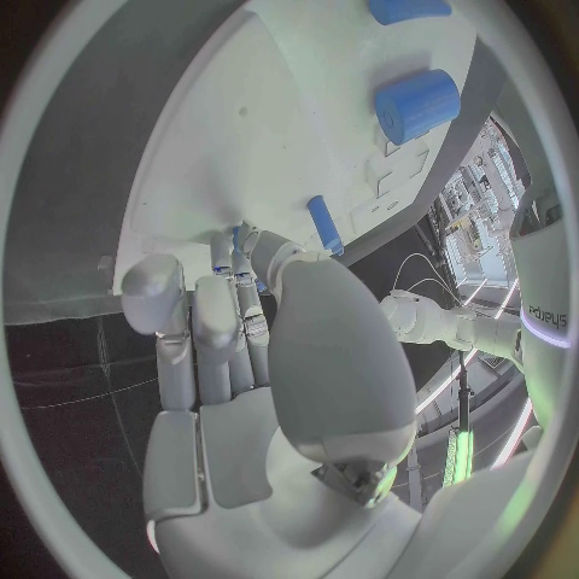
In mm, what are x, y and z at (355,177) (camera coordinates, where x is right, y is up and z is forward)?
(78, 97, 152)

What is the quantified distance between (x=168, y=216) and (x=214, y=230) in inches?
1.78

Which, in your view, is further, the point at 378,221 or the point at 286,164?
the point at 378,221

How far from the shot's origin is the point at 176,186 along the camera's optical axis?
79mm

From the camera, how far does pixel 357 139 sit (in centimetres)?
10.5

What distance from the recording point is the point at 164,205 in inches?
3.30

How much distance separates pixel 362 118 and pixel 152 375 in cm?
90.7

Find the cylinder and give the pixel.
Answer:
(416,105)

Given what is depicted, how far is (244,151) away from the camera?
0.276ft

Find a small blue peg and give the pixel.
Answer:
(235, 230)

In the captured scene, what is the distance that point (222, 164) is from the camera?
0.085m

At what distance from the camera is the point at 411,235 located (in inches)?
24.81

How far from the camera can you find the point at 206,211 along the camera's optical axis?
0.364 ft

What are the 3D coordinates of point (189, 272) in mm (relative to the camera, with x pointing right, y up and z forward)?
(-108, 15, 169)

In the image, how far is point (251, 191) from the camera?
0.382 feet

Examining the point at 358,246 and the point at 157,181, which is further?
the point at 358,246

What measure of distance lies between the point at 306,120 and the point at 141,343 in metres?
0.847

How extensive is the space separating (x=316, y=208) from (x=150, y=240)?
14.2cm
